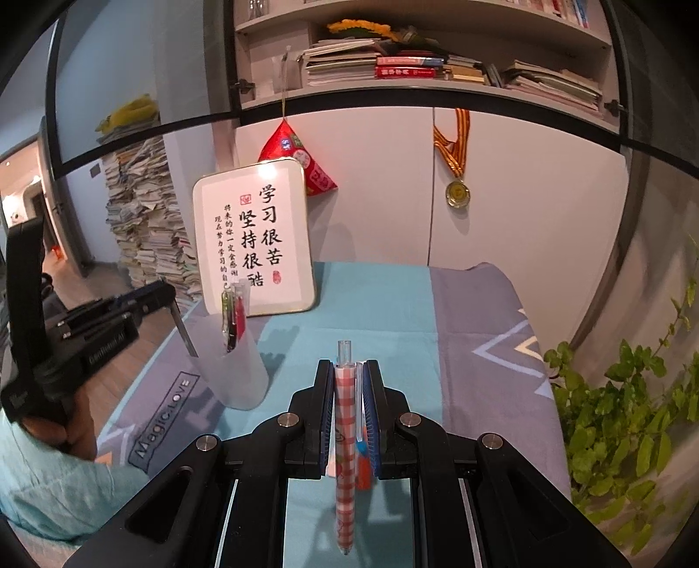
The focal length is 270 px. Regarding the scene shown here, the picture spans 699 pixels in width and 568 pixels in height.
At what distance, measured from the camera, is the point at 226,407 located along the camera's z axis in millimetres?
284

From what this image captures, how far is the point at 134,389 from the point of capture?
0.29 meters

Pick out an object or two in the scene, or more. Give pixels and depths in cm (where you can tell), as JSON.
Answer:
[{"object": "red-and-white checked pen", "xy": [344, 459], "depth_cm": 11.2}, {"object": "ruler", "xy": [184, 330]}, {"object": "green plant", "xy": [634, 415]}]

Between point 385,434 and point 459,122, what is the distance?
596 millimetres

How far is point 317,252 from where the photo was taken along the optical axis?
75.7cm

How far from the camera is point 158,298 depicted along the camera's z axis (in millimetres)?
180

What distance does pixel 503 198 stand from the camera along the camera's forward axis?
0.51m

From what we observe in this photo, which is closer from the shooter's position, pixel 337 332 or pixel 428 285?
pixel 337 332

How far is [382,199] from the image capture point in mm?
614

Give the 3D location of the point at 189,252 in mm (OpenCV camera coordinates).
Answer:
(-662, -193, 981)

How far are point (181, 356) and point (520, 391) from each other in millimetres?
475

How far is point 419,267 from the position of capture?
19.68 inches

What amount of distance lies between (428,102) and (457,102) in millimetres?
65

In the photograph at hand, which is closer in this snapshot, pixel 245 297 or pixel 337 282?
pixel 245 297

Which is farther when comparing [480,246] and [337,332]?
[480,246]

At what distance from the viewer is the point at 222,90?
0.50 metres

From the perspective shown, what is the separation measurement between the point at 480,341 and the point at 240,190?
0.42 metres

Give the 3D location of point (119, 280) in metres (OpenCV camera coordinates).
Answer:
(-1.914, -0.151, 1.649)
